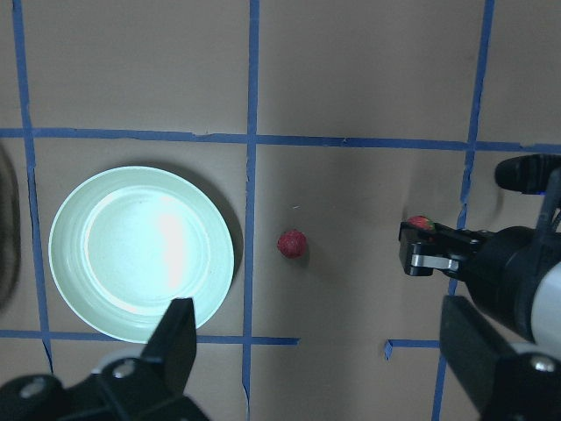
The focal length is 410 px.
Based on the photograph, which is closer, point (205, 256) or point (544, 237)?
point (544, 237)

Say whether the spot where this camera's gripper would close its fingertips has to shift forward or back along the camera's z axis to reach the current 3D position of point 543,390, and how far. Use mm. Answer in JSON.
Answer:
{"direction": "back", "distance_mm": 67}

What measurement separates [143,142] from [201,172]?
2.68 inches

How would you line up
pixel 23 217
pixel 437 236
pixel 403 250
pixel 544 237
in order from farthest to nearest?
pixel 23 217 > pixel 403 250 > pixel 437 236 > pixel 544 237

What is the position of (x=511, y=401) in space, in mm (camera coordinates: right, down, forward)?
(47, 40, 85)

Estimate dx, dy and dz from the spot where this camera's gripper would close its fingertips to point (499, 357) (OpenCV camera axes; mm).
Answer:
(45, 1, -51)

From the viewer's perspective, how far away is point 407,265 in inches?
13.48

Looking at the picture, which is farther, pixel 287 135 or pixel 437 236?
pixel 287 135

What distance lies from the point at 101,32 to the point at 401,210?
36.6 cm

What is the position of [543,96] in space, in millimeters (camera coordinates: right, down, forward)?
(272, -120, 433)

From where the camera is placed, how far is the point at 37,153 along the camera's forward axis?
43.7 centimetres

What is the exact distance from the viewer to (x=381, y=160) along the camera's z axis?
1.458ft

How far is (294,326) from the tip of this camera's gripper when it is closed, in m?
0.340

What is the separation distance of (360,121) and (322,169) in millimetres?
65

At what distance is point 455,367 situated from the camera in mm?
133

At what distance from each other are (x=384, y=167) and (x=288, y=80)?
13.9 cm

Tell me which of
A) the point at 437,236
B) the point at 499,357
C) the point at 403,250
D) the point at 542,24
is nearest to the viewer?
the point at 499,357

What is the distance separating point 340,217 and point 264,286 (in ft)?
0.387

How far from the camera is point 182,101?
42.9 centimetres

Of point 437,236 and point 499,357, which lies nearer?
point 499,357

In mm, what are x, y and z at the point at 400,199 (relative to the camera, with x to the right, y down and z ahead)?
(125, -10, 454)

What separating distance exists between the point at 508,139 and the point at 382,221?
0.528ft

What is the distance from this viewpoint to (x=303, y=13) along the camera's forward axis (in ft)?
1.355

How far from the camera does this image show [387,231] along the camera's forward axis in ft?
1.514

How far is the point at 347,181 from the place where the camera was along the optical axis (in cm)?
44.9

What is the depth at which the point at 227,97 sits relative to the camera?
16.87 inches

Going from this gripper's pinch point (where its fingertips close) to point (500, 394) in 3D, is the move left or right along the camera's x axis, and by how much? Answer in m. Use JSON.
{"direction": "right", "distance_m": 0.032}
